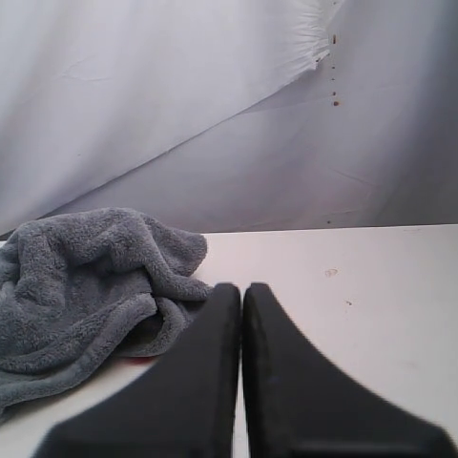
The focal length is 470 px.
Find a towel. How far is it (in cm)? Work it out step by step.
Location: (41, 310)
Opposite edges: (45, 219), (103, 360)
Size in pixels = sqrt((103 - 45)^2 + (360 - 219)^2) = 152 px
Real size ≈ 15.1 cm
Depth = focal length * real size / size in pixels = 470 * 15.1 / 152 = 46.7 cm
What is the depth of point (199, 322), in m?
0.093
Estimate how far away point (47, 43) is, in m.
0.865
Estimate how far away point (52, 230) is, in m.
0.465
